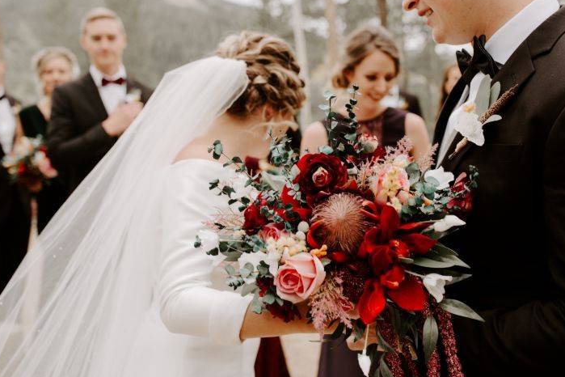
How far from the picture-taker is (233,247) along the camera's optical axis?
4.72 ft

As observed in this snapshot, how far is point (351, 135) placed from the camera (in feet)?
4.47

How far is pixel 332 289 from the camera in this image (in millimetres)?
1290

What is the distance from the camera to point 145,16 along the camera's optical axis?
32.6 meters

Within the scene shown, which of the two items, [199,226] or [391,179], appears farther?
[199,226]

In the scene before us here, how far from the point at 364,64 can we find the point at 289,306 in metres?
2.68

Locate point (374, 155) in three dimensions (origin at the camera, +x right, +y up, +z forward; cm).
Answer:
(25, 9, 145)

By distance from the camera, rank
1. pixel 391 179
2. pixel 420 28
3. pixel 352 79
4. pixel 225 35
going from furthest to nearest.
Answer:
pixel 420 28 → pixel 352 79 → pixel 225 35 → pixel 391 179

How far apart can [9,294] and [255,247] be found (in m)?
1.15

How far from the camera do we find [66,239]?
2017 millimetres

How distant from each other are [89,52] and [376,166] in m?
4.20

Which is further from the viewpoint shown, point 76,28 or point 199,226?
point 76,28

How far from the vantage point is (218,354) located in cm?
194

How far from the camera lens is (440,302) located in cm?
134

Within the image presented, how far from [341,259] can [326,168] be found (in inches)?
9.1

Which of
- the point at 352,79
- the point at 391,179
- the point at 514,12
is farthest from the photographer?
the point at 352,79

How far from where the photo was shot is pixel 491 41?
1573 millimetres

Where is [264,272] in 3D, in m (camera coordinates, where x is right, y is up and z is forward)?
(-0.04, -0.21, 1.33)

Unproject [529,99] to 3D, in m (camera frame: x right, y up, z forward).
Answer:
(0.64, 0.23, 1.37)

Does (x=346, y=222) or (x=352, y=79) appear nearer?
(x=346, y=222)

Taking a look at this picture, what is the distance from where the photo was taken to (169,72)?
85.5 inches

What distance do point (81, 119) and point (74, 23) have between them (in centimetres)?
2987

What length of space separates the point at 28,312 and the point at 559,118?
6.10 ft
